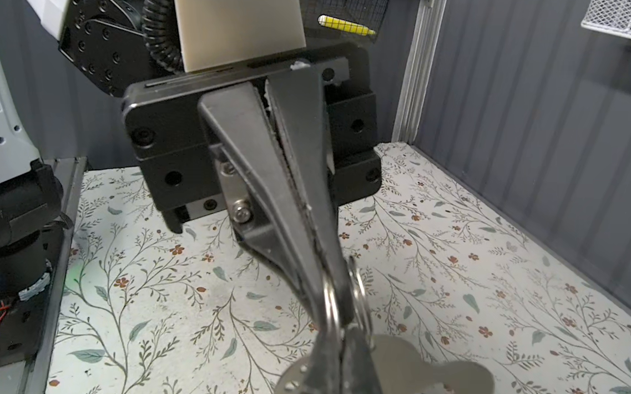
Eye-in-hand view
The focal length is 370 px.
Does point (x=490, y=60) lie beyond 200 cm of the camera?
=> No
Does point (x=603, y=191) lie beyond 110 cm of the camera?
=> No
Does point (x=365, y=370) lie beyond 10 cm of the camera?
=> No
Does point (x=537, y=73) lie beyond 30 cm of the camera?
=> Yes
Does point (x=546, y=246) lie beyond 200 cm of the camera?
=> No
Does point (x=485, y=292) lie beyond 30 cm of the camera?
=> Yes
